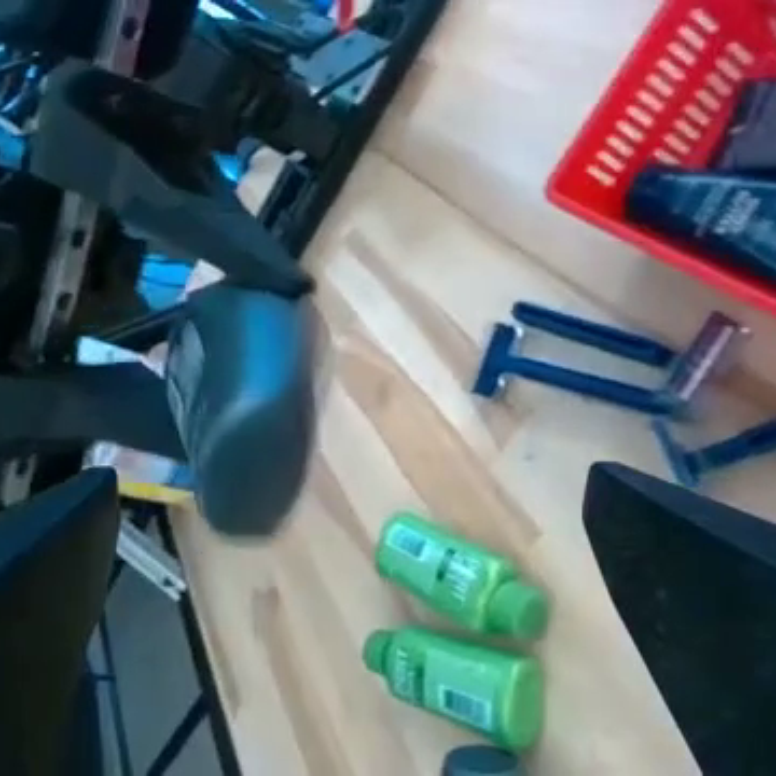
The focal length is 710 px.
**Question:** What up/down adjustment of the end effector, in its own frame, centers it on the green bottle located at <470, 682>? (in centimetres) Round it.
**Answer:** Down: 18 centimetres.

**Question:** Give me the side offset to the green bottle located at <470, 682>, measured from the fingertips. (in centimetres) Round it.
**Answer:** Right: 6 centimetres.

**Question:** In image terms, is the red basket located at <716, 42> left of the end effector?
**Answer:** No.

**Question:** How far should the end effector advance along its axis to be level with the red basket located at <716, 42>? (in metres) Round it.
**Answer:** 0.23 metres.

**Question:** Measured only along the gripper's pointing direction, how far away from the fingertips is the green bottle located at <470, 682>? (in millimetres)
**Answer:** 148 millimetres.

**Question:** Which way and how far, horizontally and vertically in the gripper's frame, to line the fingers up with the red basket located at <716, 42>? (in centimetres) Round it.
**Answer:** Right: 16 centimetres, up: 9 centimetres.

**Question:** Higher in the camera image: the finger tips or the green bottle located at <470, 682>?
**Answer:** The finger tips.

